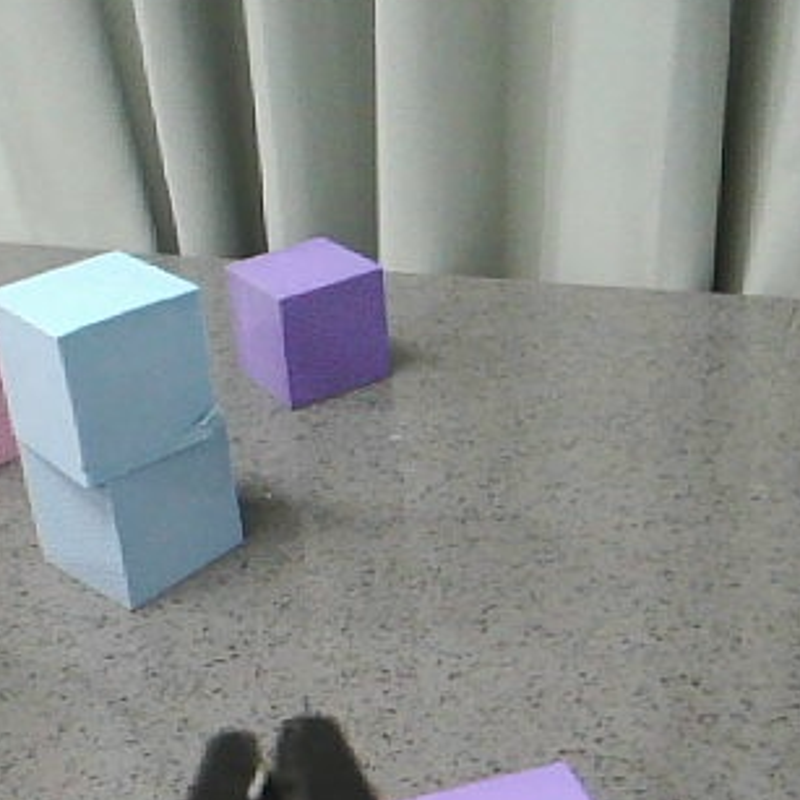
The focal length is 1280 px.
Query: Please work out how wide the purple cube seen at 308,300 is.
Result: That'd be about 7.9 centimeters.
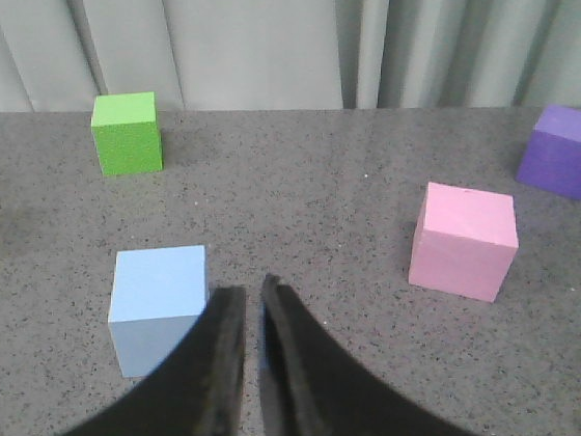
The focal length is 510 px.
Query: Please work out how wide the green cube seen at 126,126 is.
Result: That'd be about 6.3 centimeters.
